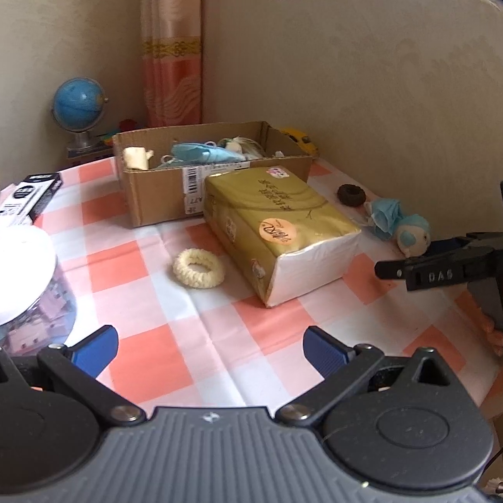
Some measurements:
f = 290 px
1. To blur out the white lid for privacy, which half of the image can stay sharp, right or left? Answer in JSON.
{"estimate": "right"}
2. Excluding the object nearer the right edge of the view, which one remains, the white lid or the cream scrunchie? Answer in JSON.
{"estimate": "the white lid"}
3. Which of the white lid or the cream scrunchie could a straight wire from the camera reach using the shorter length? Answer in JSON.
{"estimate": "the white lid"}
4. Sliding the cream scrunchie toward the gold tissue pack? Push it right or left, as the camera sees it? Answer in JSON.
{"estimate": "right"}
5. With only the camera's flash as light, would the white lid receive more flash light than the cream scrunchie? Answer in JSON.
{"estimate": "yes"}
